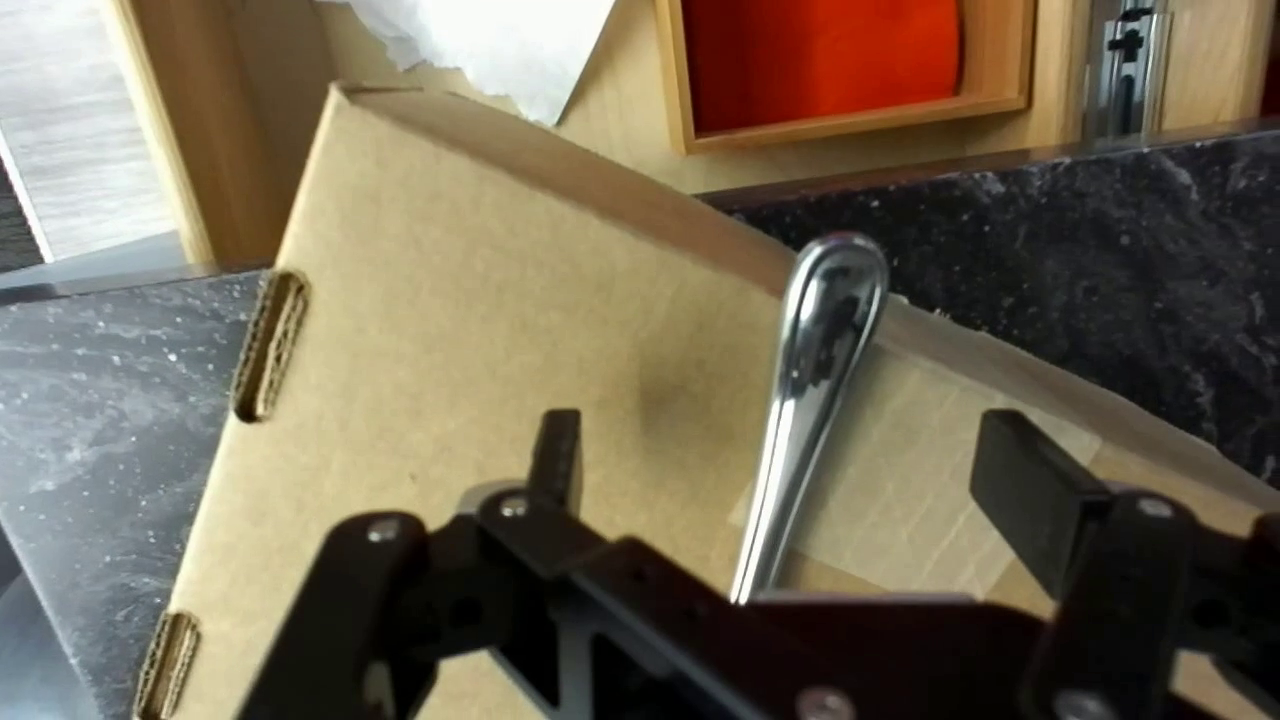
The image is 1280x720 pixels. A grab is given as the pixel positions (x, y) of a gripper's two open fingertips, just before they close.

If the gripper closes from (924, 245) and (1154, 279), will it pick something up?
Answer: No

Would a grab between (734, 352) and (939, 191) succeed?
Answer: No

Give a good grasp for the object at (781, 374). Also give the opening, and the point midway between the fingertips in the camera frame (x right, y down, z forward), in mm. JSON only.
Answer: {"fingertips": [[729, 327], [913, 248]], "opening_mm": 43, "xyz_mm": [38, -16, 160]}

